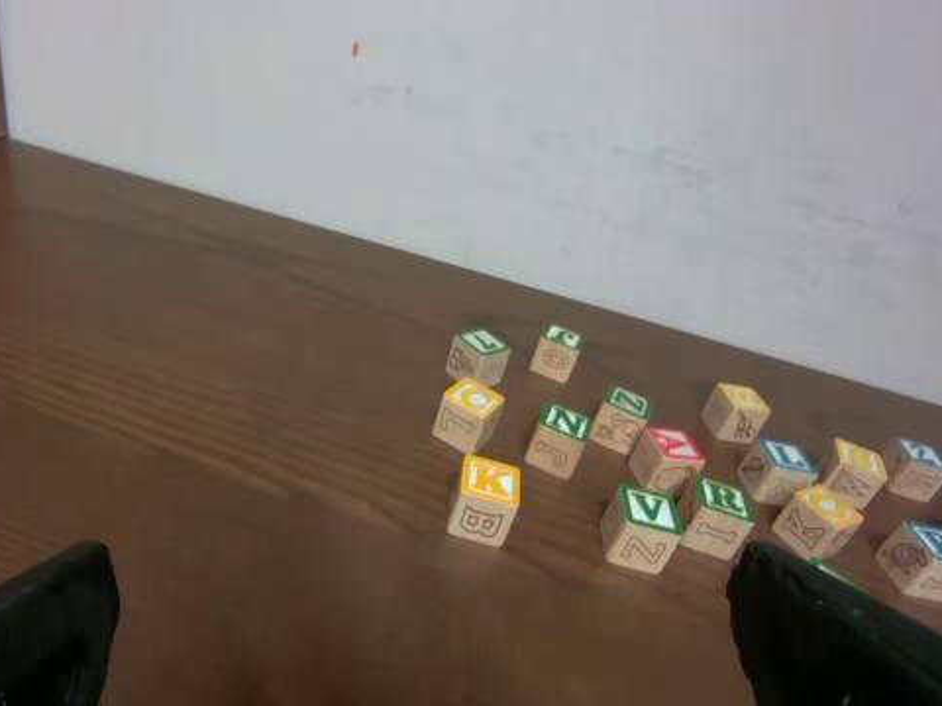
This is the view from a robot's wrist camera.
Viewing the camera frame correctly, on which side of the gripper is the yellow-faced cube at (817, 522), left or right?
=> right
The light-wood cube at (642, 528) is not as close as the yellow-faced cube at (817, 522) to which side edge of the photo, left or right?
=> right
